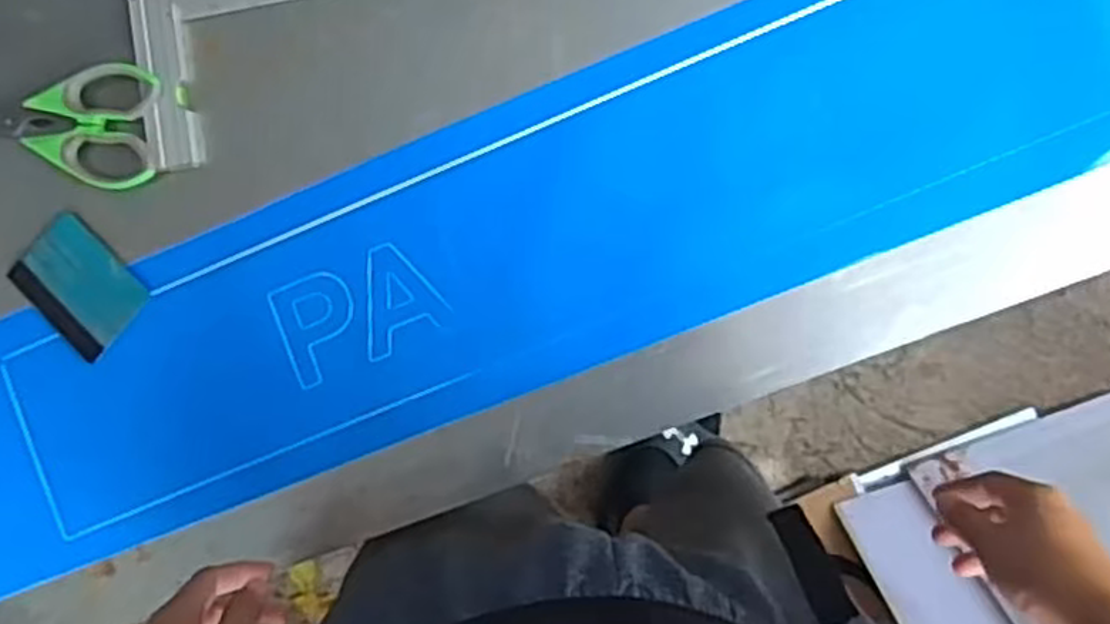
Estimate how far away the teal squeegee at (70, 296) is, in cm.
71.5
